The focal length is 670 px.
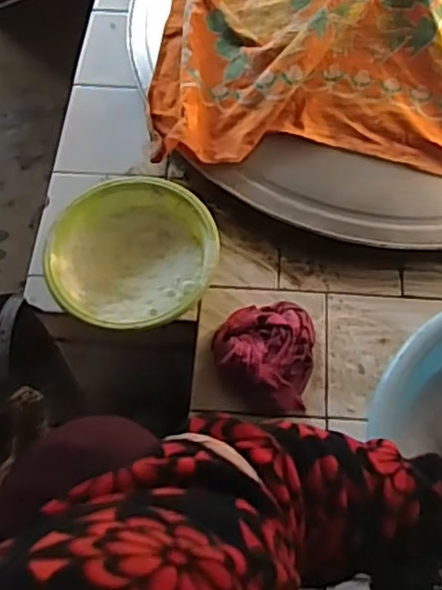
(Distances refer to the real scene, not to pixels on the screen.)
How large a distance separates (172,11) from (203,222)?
0.369 meters

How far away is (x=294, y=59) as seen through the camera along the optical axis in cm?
82.7

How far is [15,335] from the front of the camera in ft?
4.332

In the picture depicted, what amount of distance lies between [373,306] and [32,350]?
2.473 feet

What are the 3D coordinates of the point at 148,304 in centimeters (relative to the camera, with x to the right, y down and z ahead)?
(-8.5, 1.0, 80.5)

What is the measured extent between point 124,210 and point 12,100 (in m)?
1.191

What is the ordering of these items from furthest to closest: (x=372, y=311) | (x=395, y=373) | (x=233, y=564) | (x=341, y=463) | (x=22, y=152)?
(x=22, y=152), (x=372, y=311), (x=395, y=373), (x=341, y=463), (x=233, y=564)

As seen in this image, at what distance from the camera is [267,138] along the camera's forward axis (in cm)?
83.9

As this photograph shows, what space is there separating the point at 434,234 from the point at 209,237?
277 mm

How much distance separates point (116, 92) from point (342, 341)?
499 millimetres

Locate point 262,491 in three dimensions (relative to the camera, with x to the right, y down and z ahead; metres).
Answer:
(0.021, 0.097, 0.341)

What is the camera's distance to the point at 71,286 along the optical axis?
2.628 feet

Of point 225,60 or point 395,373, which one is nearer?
point 395,373

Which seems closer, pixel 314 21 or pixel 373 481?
pixel 373 481

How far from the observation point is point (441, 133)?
0.816 metres

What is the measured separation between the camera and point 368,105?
0.834 m

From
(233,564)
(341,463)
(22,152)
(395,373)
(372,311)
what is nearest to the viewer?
(233,564)

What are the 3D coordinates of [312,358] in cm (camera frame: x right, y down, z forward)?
(10.7, 7.3, 78.2)

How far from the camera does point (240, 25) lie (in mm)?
887

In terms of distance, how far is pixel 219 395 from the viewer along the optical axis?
30.37 inches

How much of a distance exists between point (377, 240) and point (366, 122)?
15.3 cm

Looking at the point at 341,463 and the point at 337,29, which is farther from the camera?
the point at 337,29

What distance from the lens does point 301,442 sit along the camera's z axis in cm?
39.7
